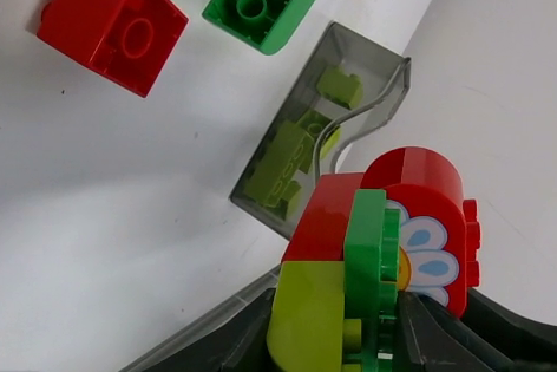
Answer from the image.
Q1. Please estimate the real-world length of the green lego @ (340, 87), taking its longest visible dimension.
A1. 1.5 in

Q2. Which is farther out, the yellow-green curved lego @ (309, 338) or the green lego @ (340, 87)?
A2. the green lego

Q3. What's the distance between the green lego @ (340, 87) and the yellow-green curved lego @ (309, 338)?
A3. 11.8 in

